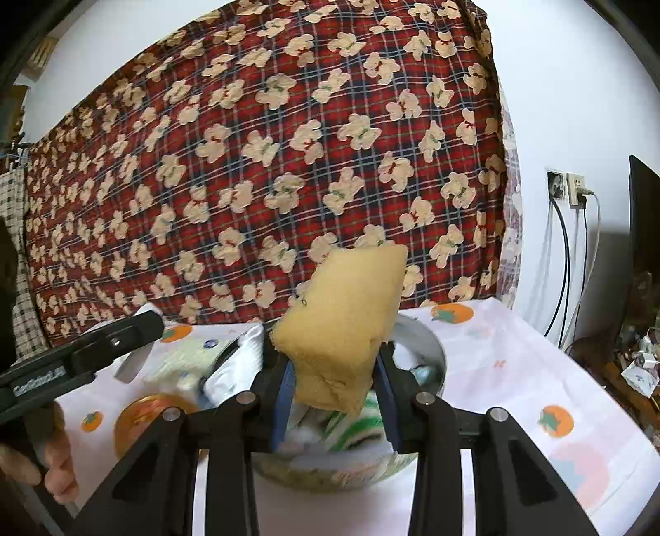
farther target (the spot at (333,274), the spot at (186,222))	the spot at (186,222)
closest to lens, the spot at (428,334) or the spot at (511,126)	the spot at (428,334)
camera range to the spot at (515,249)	418 mm
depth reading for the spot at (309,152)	395 mm
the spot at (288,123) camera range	387 mm
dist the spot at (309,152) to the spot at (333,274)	355 mm
